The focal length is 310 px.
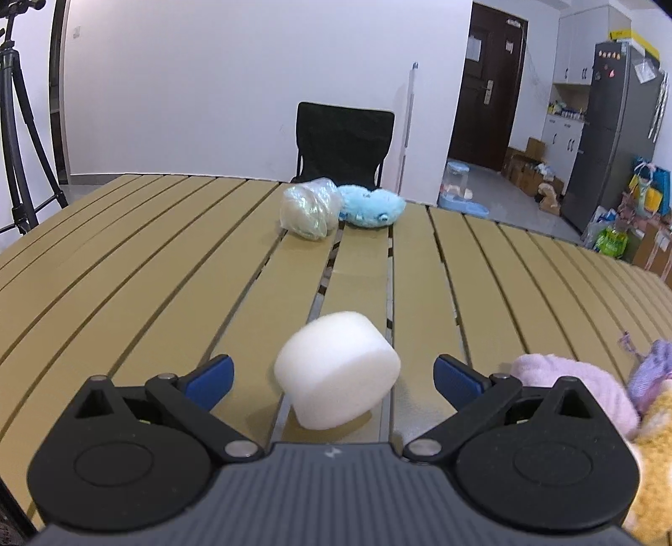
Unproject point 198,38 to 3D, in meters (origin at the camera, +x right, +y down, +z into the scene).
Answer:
(-0.778, -1.385, 1.259)

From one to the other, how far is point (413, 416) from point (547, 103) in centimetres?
440.5

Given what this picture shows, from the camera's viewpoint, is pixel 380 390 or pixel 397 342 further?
pixel 397 342

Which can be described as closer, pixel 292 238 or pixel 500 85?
pixel 292 238

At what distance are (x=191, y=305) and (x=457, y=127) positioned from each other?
12.913 ft

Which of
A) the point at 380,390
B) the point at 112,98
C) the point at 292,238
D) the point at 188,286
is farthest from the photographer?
the point at 112,98

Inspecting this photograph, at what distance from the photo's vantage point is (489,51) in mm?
2660

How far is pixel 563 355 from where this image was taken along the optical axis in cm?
21.9

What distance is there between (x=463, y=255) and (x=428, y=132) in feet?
4.408

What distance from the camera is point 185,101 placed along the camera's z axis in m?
1.486

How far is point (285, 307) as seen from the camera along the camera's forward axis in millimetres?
244

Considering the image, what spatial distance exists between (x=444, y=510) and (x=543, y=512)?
1.9 cm

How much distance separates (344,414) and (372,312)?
112 mm

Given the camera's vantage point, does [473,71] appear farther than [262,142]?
Yes

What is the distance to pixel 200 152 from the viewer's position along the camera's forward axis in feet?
5.452

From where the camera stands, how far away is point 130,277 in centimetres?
25.3

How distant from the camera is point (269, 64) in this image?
52.52 inches

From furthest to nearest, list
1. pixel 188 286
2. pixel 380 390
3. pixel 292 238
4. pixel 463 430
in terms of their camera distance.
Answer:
pixel 292 238
pixel 188 286
pixel 380 390
pixel 463 430

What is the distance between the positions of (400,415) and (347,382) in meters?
0.054

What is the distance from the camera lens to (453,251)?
0.353 meters

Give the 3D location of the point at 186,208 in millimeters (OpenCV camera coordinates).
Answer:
(-203, -99, 386)

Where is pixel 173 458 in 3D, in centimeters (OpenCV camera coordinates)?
(-3.3, 3.6, 5.0)

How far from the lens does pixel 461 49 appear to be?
45.25 inches
